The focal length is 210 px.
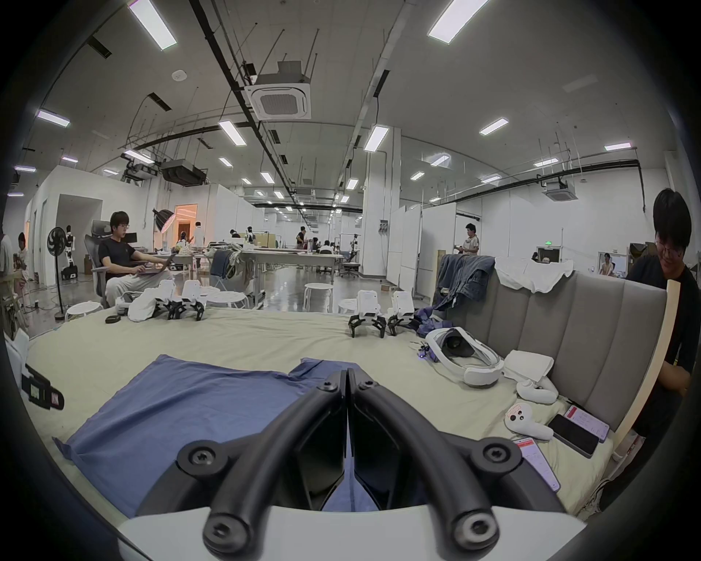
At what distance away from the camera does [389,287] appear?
15.129 ft

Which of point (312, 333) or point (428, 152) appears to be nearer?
point (312, 333)

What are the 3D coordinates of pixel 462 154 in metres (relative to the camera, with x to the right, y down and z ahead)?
(4.251, -4.846, 6.245)

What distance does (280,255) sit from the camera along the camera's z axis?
2.27m

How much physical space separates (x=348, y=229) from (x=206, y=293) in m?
6.23

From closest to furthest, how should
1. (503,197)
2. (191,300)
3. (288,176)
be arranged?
(191,300), (503,197), (288,176)

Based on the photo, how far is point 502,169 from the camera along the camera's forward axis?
6179 millimetres

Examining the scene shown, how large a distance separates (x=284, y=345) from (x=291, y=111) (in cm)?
386.0

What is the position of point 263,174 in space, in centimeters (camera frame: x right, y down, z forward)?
(-321.8, -392.9, 655.1)

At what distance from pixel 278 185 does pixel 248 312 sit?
25.161 feet

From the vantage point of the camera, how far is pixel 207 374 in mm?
429

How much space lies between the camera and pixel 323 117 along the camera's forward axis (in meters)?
5.03

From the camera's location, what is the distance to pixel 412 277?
394.0 centimetres

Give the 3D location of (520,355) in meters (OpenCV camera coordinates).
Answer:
(0.554, 0.246, 0.503)

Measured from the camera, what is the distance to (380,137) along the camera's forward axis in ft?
12.62

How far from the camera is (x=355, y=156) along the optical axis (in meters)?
6.33

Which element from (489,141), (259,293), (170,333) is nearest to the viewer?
(170,333)

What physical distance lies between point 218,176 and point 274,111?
16.678 ft

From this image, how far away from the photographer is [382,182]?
5.91 m

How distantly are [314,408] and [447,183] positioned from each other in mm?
8885

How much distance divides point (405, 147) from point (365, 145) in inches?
104.36

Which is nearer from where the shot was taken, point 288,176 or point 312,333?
point 312,333

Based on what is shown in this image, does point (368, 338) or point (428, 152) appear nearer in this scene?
point (368, 338)
